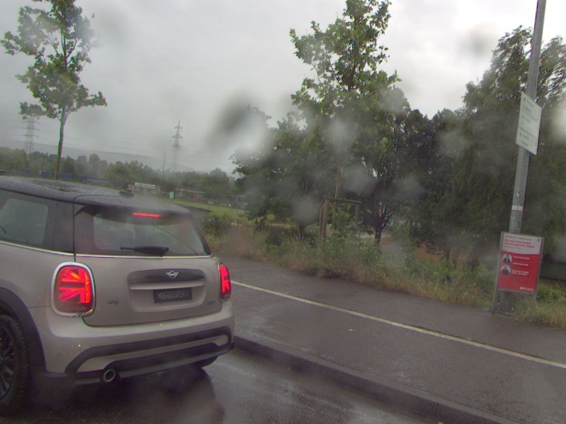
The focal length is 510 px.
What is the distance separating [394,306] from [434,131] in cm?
3274

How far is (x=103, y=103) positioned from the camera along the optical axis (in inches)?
703

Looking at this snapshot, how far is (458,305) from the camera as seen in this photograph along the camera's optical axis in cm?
796

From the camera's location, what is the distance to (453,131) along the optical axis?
3270 cm

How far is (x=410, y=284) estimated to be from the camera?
870cm

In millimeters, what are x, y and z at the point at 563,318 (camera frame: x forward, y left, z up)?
(6926, -4125, -1507)

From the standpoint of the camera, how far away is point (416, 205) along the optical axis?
3818 cm

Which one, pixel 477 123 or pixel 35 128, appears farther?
pixel 477 123

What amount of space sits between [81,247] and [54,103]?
1652 cm

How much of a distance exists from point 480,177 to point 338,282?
83.4 ft

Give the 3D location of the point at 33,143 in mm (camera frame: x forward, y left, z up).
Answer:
(23024, 10115, 2713)

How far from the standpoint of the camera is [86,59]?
64.9ft

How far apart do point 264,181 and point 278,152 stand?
337 centimetres

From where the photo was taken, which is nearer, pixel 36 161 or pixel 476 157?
pixel 36 161

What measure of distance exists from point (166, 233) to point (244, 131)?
42356 millimetres

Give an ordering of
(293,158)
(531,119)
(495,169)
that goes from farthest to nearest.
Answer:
(293,158) > (495,169) > (531,119)

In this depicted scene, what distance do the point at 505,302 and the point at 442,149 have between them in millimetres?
31266

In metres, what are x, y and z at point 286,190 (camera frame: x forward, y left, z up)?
(43.61, -0.40, 1.74)

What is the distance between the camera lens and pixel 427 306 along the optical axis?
7.67m

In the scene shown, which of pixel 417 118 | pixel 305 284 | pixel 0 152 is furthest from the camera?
pixel 417 118

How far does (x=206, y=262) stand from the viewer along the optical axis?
4105 millimetres

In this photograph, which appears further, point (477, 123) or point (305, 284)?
point (477, 123)

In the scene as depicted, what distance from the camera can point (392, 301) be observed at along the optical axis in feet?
25.6
